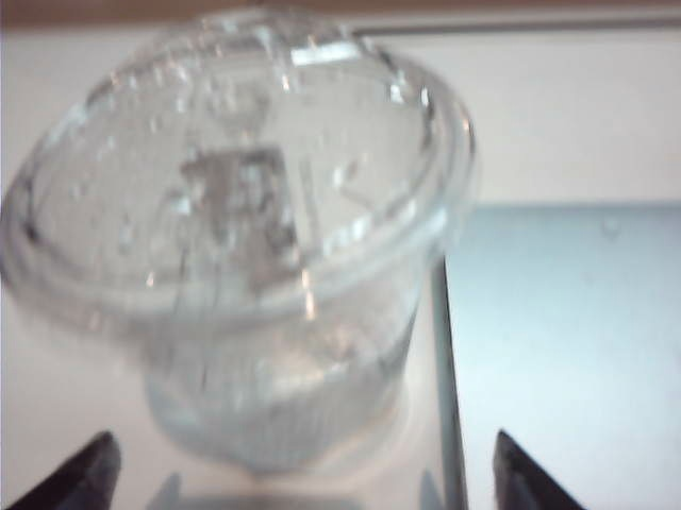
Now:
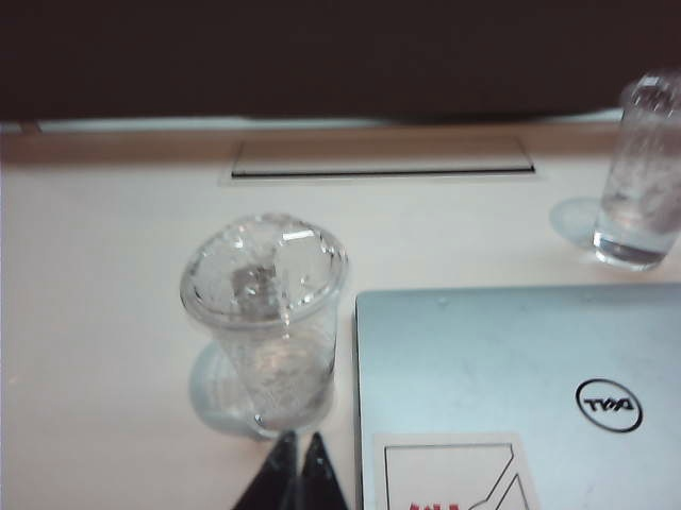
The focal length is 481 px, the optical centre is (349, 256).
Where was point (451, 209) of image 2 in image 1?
[591, 72]
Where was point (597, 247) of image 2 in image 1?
out of view
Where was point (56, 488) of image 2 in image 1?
out of view
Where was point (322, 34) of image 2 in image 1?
out of view
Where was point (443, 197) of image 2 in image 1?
[574, 53]
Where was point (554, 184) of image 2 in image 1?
out of view
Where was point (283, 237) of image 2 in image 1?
[292, 62]
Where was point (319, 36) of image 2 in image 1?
out of view
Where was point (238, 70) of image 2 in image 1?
out of view
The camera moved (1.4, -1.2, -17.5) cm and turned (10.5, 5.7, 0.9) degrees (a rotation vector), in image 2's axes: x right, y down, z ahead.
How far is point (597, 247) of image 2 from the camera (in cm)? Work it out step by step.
Same point in image 1: out of view, so can't triangulate
Depth ≈ 46.5 cm
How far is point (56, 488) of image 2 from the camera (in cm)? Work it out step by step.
Same point in image 1: out of view, so can't triangulate
Depth ≈ 30.0 cm
